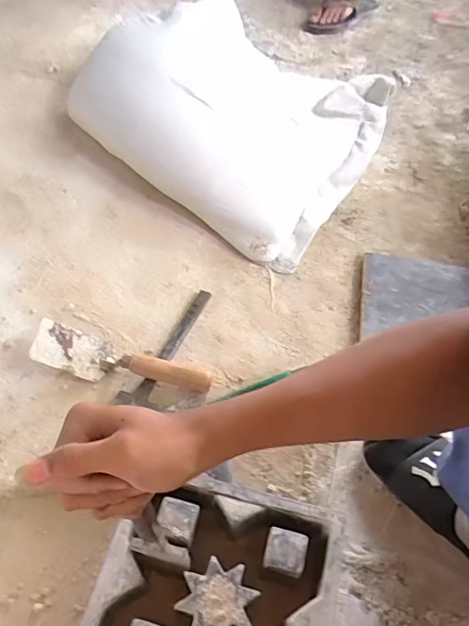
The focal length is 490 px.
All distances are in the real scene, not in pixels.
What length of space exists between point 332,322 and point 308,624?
50.2cm

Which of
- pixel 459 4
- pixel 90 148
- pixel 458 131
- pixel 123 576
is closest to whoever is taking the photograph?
pixel 123 576

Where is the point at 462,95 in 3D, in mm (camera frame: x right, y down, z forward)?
(609, -570, 1365)

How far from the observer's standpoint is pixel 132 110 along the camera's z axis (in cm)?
97.1

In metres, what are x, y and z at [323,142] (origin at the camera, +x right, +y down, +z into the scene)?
(0.175, -0.326, 0.991)

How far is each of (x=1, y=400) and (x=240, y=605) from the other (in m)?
0.471

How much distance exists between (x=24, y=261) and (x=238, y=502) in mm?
615

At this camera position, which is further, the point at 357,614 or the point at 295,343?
the point at 295,343

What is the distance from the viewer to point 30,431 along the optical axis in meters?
0.682

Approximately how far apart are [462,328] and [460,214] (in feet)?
2.562

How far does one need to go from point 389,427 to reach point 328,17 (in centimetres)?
152.6

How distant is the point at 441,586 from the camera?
573 mm

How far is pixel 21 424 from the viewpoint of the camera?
0.688 metres

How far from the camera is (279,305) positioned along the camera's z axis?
2.792 ft

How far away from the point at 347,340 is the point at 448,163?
584 mm

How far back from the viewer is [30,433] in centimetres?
67.9

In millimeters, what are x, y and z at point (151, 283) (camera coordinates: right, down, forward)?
(-144, -47, 860)

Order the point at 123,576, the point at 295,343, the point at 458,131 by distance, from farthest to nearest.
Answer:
the point at 458,131
the point at 295,343
the point at 123,576

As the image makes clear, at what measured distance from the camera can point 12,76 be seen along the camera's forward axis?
125.7 cm

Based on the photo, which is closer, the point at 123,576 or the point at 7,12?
the point at 123,576

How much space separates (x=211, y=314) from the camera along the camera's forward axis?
0.827 m

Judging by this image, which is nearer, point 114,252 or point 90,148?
point 114,252

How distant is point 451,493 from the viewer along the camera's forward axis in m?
0.562
